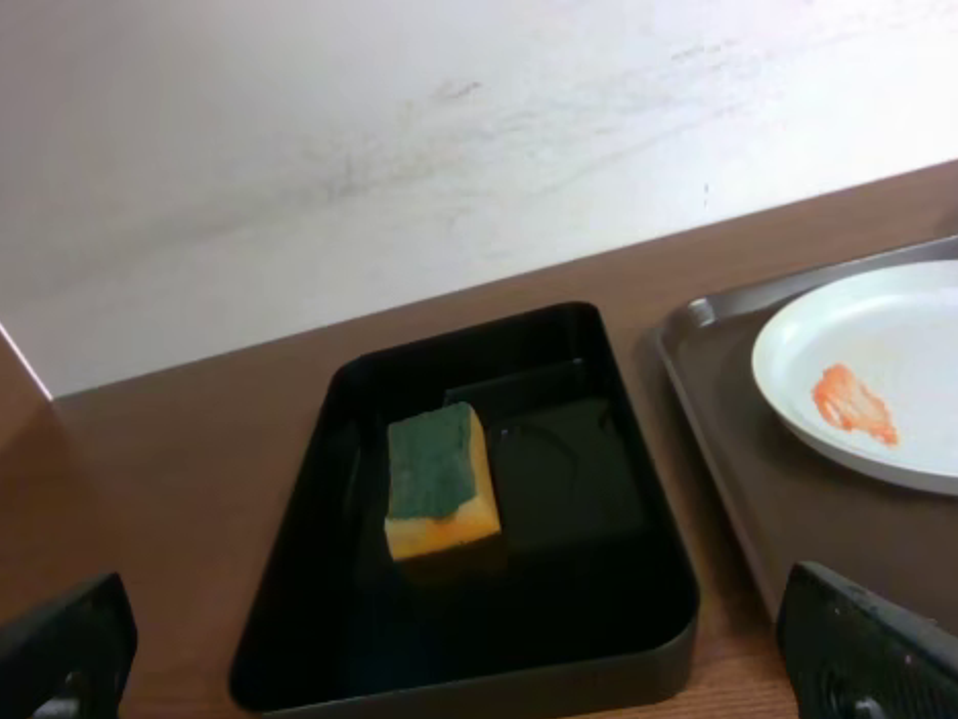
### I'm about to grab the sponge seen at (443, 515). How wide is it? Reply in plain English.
The real-world width of the sponge seen at (443, 515) is close to 5.3 centimetres.

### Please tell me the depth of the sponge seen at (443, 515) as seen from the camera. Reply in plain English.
In this image, the depth of the sponge seen at (443, 515) is roughly 33.2 centimetres.

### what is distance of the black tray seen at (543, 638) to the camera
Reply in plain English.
The black tray seen at (543, 638) lies at roughly 28.6 centimetres from the camera.

